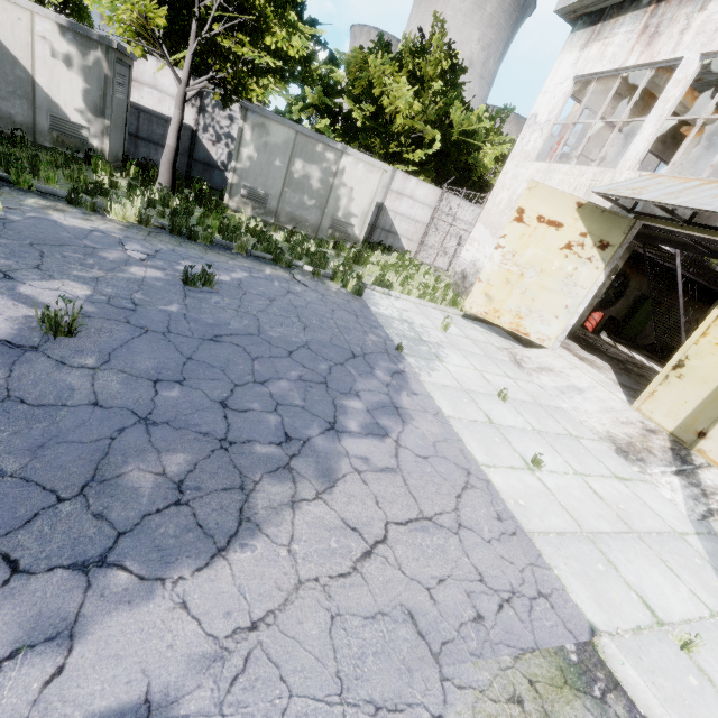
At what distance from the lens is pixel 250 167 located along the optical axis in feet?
41.4

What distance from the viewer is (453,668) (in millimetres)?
2498

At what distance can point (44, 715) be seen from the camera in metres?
1.67

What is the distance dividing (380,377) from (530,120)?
43.3ft

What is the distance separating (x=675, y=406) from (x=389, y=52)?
19449mm

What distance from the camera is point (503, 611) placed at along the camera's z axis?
302 centimetres

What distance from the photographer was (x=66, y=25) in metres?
9.79

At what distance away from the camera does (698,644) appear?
10.8 feet

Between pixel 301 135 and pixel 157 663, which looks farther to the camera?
pixel 301 135

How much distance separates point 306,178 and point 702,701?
14.8 metres

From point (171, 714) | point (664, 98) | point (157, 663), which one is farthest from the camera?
point (664, 98)

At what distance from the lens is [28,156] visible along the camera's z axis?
26.6 feet

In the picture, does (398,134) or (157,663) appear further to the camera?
(398,134)

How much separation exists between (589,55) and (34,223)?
51.8 ft

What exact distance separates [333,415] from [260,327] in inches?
90.2

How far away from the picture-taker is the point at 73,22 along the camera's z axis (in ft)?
32.1

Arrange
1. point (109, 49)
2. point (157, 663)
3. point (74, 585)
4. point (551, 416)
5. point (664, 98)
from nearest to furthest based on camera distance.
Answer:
1. point (157, 663)
2. point (74, 585)
3. point (551, 416)
4. point (664, 98)
5. point (109, 49)

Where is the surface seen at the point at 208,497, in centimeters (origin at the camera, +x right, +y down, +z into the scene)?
(-123, 113, 294)

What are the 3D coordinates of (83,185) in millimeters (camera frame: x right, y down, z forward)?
(-6539, -4115, 8523)

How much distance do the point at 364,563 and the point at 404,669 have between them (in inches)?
28.4

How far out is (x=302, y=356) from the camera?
5.61 metres

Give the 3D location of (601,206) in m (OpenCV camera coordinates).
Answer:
(6.26, -3.92, 9.25)

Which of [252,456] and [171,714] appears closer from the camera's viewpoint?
[171,714]
